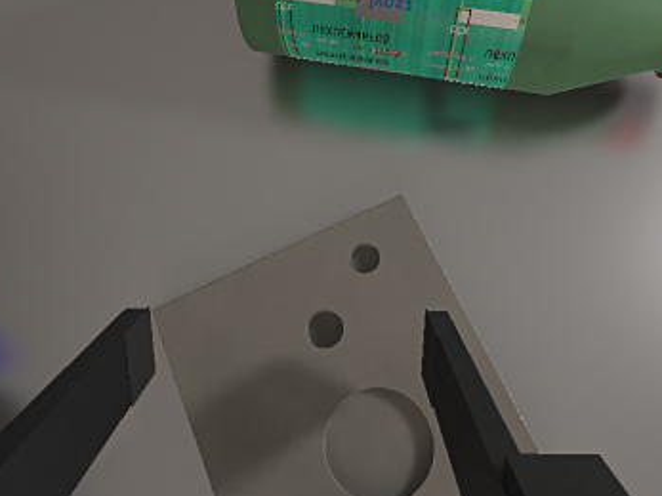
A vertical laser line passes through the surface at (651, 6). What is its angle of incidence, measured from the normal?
28 degrees
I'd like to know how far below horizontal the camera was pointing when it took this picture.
74 degrees
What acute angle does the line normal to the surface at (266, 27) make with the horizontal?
13 degrees
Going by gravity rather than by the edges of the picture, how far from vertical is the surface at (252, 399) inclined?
90 degrees
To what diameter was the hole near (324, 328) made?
0.5 inches
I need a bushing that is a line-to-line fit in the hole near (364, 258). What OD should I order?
0.4 inches
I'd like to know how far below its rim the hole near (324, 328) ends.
0.2 inches
